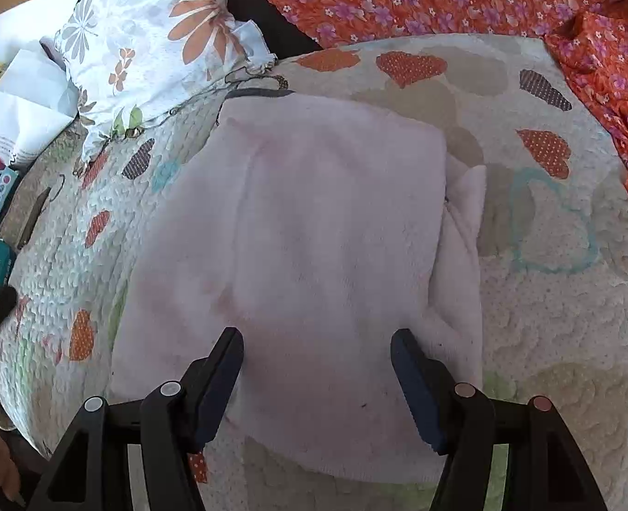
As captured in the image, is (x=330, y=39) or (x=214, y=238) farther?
(x=330, y=39)

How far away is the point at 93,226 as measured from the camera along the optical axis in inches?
12.73

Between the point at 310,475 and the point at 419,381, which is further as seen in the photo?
the point at 310,475

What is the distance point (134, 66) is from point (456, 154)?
474 mm

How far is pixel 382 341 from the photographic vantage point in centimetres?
12.4

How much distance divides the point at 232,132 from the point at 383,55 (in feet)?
0.773

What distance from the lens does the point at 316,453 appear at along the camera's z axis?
107 mm

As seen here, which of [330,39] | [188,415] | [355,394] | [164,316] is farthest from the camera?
[330,39]

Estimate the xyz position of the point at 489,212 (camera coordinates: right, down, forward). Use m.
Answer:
(0.129, -0.032, 0.178)

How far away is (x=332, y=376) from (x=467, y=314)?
2.77 inches

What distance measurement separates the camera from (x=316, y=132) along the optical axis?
20.4cm

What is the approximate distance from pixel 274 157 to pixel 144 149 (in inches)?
11.99

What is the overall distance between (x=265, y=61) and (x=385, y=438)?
17.97 inches

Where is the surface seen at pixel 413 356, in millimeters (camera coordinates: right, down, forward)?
(36, 36, 93)

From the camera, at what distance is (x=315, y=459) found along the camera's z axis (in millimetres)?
106

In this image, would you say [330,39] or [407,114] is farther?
[330,39]

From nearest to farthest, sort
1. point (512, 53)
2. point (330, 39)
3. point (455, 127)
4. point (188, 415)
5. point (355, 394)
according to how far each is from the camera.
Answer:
point (188, 415) < point (355, 394) < point (455, 127) < point (512, 53) < point (330, 39)

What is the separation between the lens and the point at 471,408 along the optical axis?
63 mm

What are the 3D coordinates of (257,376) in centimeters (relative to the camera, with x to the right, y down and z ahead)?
(-2.7, 5.9, 12.8)

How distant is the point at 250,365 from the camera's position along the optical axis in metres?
0.130

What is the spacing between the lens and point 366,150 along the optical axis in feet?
0.610

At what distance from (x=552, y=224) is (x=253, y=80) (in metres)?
0.393

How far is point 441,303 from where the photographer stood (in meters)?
0.125
